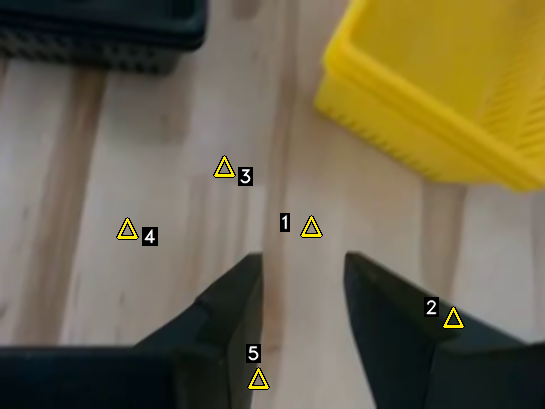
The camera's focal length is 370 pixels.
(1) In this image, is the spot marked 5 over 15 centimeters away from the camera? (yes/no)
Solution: Yes.
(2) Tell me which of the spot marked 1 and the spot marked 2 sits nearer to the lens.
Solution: The spot marked 2.
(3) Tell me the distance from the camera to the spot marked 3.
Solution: ~19.8 centimeters.
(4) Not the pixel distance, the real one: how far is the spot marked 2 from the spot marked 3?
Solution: ~15.0 centimeters.
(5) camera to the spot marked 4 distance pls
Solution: ~18.2 centimeters.
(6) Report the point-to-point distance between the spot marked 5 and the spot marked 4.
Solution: ~10.0 centimeters.
